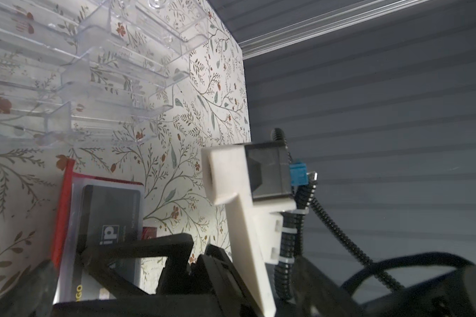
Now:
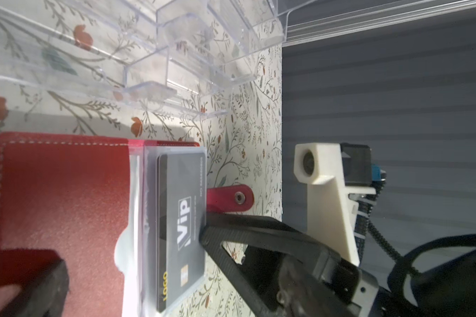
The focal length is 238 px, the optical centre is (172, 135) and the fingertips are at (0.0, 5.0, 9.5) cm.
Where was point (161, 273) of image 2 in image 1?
[75, 287]
